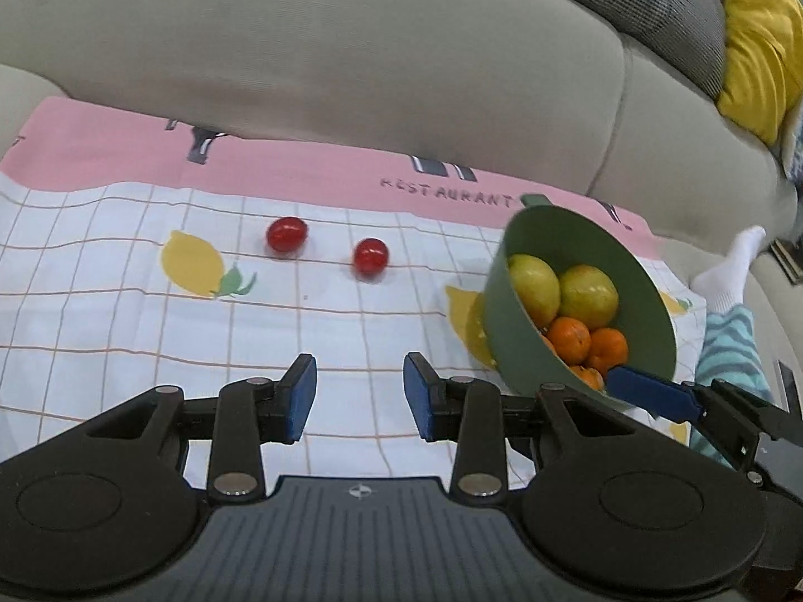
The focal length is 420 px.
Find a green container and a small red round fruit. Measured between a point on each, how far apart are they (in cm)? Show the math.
Green container: at (556, 235), depth ≈ 36.5 cm
Small red round fruit: at (287, 232), depth ≈ 32.5 cm
Gap in the image plane ≈ 24.5 cm
Depth gap = 36.5 - 32.5 = 4.0 cm
Distance = √(gap in the image plane² + depth gap²) = √(24.5² + 4.0²) = 24.8 cm
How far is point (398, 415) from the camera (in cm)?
27.0
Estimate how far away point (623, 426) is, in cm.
7.0
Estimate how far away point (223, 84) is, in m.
0.429
